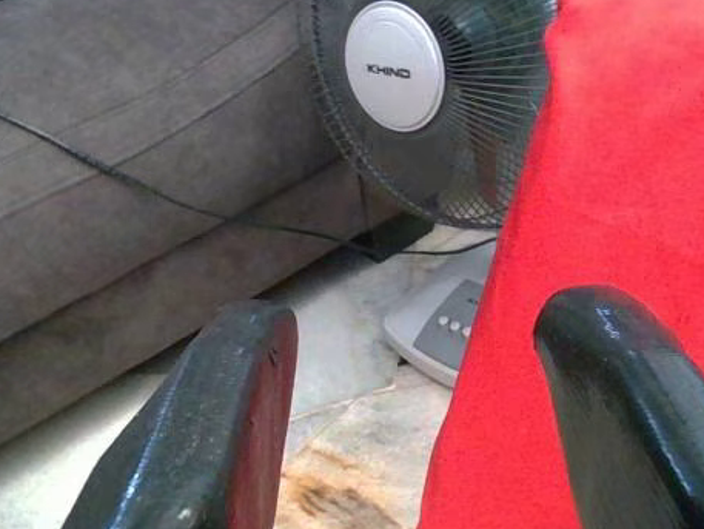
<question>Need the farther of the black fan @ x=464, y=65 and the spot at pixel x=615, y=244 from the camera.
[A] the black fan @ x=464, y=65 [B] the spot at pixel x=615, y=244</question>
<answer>[A]</answer>
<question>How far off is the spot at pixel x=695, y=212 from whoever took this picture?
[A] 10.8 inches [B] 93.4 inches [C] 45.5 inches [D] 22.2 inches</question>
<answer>[A]</answer>
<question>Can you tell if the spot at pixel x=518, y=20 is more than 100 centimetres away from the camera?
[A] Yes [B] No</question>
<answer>[B]</answer>
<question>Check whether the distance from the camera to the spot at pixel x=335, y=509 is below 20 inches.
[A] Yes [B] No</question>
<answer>[B]</answer>
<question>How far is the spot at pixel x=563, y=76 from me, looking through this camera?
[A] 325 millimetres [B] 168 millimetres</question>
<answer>[A]</answer>
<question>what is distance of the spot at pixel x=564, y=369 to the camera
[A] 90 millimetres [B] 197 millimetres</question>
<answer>[A]</answer>
